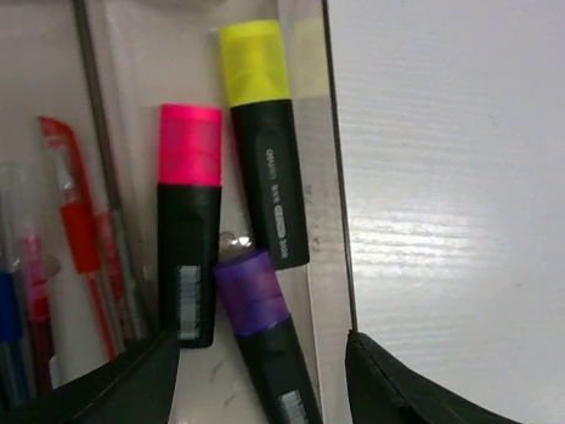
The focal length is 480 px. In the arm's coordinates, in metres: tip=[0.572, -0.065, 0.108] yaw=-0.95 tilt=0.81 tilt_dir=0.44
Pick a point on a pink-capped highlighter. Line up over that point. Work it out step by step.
Pink-capped highlighter: pixel (192, 129)
Spot straight below the gripper: (238, 315)
Error right in the picture ~ -0.018 m
Error up in the picture ~ 0.077 m
Picture right, in the arm's axes = (cos(yaw), sin(yaw)) = (cos(-0.95), sin(-0.95)) = (0.582, -0.813)
Picture up, in the arm's axes = (-sin(yaw), cos(yaw)) = (0.813, 0.582)
Move = error right * picture right + error up * picture up = -0.018 * (0.582, -0.813) + 0.077 * (0.813, 0.582) = (0.052, 0.059) m
New position = tip + move = (0.572, -0.065) + (0.052, 0.059) = (0.624, -0.006) m
Distance to move = sqrt(0.052**2 + 0.059**2) = 0.079 m
Lined up before the move (within 0.02 m)? 0.079 >= 0.02, so no
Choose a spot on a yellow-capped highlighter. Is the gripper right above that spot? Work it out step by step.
Yellow-capped highlighter: pixel (252, 45)
Spot straight below the gripper: (238, 315)
Error right in the picture ~ 0.007 m
Error up in the picture ~ 0.111 m
Picture right, in the arm's axes = (cos(yaw), sin(yaw)) = (cos(-0.95), sin(-0.95)) = (0.582, -0.813)
Picture up, in the arm's axes = (-sin(yaw), cos(yaw)) = (0.813, 0.582)
Move = error right * picture right + error up * picture up = 0.007 * (0.582, -0.813) + 0.111 * (0.813, 0.582) = (0.094, 0.059) m
New position = tip + move = (0.572, -0.065) + (0.094, 0.059) = (0.666, -0.006) m
Distance to move = sqrt(0.094**2 + 0.059**2) = 0.111 m
Lined up (within 0.02 m)? 0.111 >= 0.02, so no
